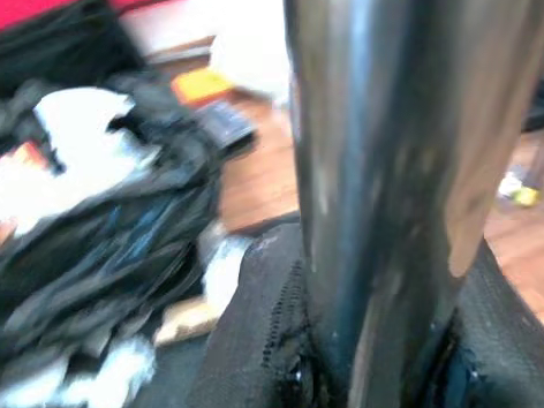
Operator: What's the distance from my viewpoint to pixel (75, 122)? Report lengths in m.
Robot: Around 0.706 m
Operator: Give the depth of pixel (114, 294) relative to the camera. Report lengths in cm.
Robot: Around 65.6 cm
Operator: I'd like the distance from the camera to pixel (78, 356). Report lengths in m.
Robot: Around 0.657 m
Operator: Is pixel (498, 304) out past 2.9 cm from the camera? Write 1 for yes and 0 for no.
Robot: 1
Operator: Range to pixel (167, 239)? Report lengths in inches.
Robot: Around 25.6 in
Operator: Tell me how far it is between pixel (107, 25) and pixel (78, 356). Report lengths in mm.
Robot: Around 543 mm
